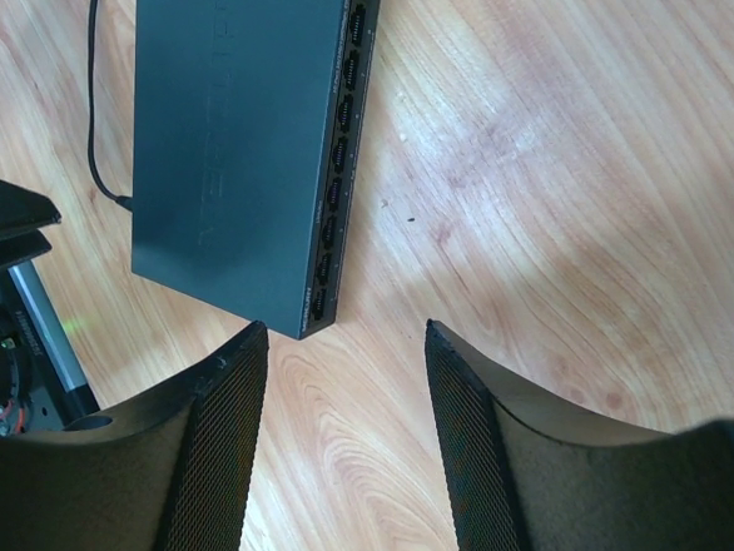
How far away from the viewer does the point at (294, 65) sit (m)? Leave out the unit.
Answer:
0.162
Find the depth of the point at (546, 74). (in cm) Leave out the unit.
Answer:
15.0
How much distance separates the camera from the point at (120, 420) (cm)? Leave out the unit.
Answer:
7.5
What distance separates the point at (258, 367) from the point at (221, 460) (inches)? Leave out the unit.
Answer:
1.5
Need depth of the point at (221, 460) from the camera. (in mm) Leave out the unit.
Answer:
97
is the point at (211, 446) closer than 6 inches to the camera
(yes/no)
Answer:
yes
